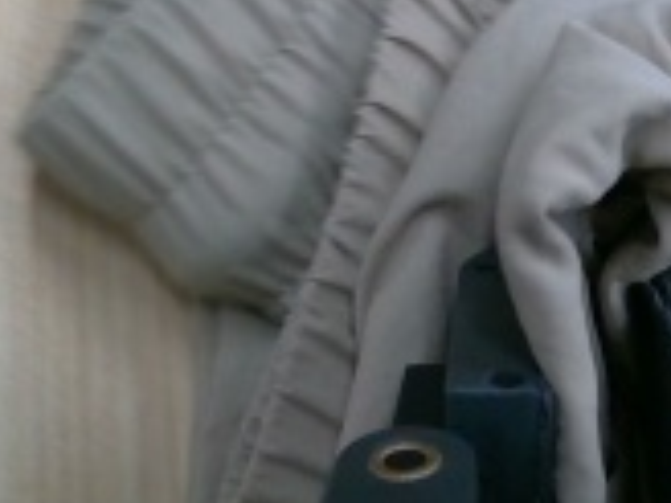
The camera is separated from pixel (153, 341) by 12.0 centimetres.
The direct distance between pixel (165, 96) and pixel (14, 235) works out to 3.1 centimetres.
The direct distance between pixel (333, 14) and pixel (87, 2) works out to 3.4 centimetres.
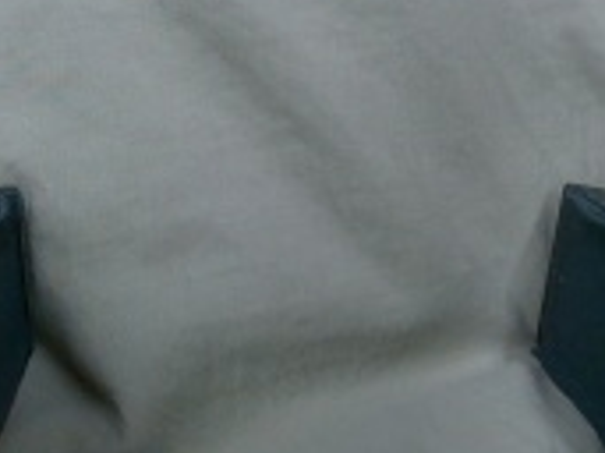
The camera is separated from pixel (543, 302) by 10.3 centimetres.
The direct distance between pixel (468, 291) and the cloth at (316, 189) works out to 2.5 centimetres.
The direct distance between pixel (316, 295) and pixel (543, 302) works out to 3.0 centimetres.
